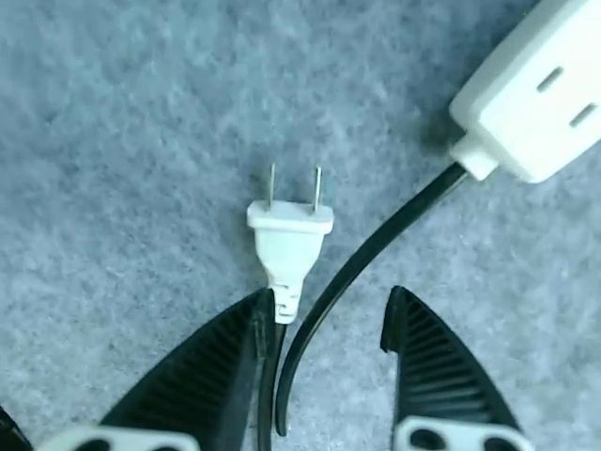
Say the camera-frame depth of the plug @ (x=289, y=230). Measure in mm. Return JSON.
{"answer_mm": 122}

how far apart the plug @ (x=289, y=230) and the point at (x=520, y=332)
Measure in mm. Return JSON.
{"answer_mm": 90}

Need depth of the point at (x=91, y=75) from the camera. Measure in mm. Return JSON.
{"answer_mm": 111}

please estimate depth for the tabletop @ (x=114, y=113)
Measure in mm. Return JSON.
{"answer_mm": 115}

